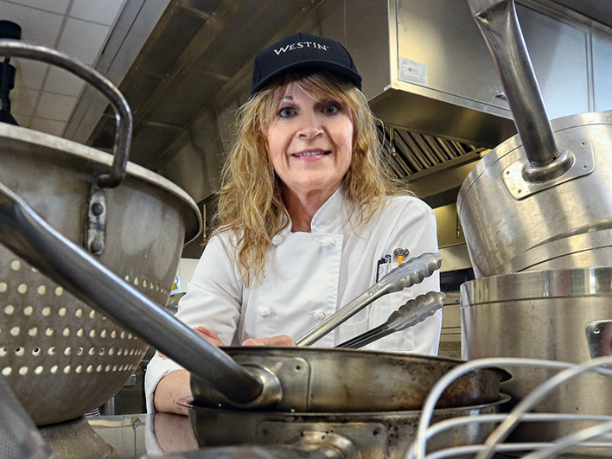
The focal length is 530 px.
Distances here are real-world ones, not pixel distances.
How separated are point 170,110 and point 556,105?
1.82 m

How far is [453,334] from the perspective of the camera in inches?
97.2

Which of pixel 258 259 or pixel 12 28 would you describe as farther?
pixel 12 28

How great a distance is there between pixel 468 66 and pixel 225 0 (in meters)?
0.91

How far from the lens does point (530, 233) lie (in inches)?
17.1

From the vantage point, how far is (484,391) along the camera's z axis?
296mm

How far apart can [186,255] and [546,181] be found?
13.0ft

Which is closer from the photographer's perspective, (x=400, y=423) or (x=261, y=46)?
(x=400, y=423)

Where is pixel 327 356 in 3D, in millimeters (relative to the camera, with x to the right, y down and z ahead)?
(11, 64, 266)

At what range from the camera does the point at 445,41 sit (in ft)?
6.32

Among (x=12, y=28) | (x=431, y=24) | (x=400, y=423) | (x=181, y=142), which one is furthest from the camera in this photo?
(x=181, y=142)

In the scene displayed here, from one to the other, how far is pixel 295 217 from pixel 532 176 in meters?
0.61

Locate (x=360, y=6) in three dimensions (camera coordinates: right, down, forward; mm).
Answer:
(194, -786, 1870)

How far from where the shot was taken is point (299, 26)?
211cm

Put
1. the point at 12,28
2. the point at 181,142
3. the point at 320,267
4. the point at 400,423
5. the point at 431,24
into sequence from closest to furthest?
the point at 400,423, the point at 320,267, the point at 431,24, the point at 12,28, the point at 181,142

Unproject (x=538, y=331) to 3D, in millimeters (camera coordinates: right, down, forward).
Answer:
(155, 68, 354)

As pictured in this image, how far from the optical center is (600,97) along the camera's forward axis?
2277 millimetres

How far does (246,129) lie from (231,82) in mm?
1594

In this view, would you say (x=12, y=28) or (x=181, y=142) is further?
(x=181, y=142)

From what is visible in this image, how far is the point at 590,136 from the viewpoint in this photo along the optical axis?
0.43m

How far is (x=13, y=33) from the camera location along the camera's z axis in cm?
226

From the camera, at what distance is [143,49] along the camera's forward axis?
2120mm

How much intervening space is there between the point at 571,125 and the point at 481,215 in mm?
104
